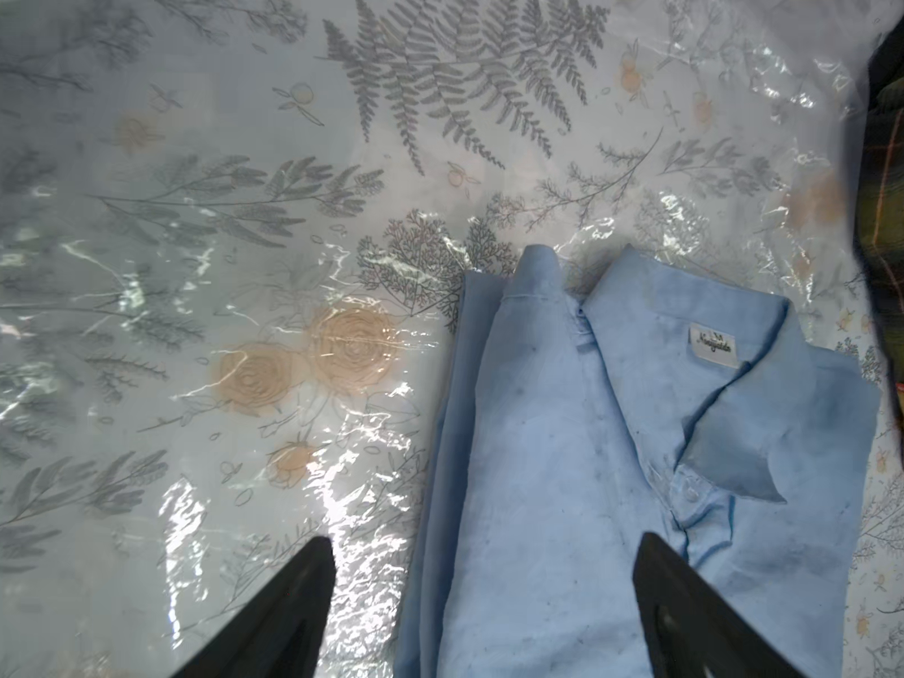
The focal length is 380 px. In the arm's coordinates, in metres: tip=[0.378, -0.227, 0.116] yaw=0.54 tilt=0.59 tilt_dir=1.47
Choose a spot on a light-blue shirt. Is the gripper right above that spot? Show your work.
Light-blue shirt: pixel (625, 439)
Spot straight below the gripper: (404, 447)
Error right in the image ≈ 0.108 m
Error up in the image ≈ -0.001 m
Image right, in the arm's axes = (cos(yaw), sin(yaw)) = (cos(0.54), sin(0.54)) = (0.858, 0.514)
Image up, in the arm's axes = (-sin(yaw), cos(yaw)) = (-0.514, 0.858)
Move = error right × image right + error up × image up = 0.108 × (0.858, 0.514) + (-0.001) × (-0.514, 0.858) = (0.093, 0.055) m
Target = tip + move = (0.378, -0.227) + (0.093, 0.055) = (0.471, -0.172) m
Distance to move = √(0.093² + 0.055²) = 0.108 m
Lined up (within 0.02 m)? 0.108 ≥ 0.02, so no
